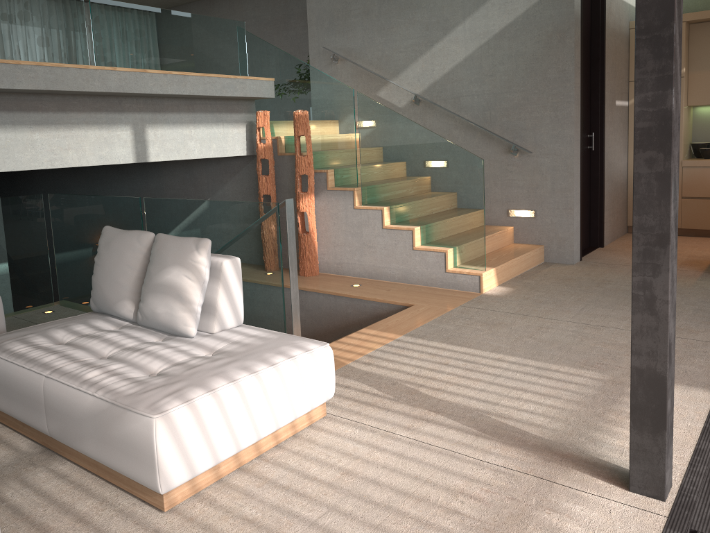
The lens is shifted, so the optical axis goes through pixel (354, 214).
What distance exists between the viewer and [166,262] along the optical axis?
3.14 m

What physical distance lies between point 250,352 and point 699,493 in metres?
1.85

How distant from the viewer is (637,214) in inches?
83.5

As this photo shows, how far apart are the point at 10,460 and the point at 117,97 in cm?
328

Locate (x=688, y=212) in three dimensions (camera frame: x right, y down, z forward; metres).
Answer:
(3.92, -0.03, 7.21)

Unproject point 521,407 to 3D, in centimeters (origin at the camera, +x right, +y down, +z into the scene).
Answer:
(81, 94, 298)

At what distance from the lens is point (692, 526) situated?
2043 mm

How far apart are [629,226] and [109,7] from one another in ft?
20.8

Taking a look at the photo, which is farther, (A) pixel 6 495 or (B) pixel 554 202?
(B) pixel 554 202

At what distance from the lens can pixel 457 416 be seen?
115 inches

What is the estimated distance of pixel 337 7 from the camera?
24.2 ft

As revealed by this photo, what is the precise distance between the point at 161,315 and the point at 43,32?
9.05 ft

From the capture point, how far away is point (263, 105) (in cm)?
650

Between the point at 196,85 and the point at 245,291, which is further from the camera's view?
the point at 196,85

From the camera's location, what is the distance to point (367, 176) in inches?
228

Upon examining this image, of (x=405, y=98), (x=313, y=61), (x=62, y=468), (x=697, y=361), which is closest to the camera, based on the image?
(x=62, y=468)

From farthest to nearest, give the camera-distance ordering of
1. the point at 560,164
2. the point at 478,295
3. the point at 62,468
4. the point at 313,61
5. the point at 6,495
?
the point at 313,61
the point at 560,164
the point at 478,295
the point at 62,468
the point at 6,495

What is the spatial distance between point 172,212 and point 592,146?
4.62 meters

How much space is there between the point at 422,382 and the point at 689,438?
4.21 feet

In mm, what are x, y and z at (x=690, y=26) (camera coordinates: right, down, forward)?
(3913, -2204, 7152)

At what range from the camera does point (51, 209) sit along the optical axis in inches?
205

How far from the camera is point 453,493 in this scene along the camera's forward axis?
229cm

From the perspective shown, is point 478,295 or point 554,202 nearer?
point 478,295
